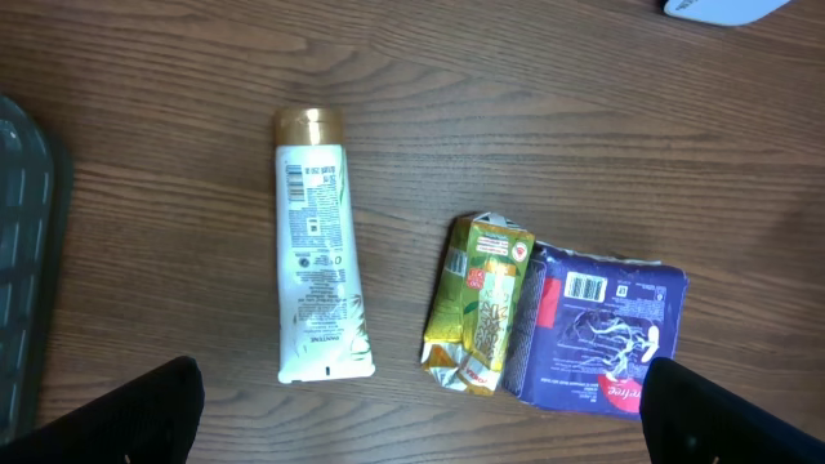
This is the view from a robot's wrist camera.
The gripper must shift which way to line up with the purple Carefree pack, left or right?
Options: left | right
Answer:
right
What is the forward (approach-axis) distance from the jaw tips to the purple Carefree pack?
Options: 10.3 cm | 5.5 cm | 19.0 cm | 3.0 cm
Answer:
19.0 cm
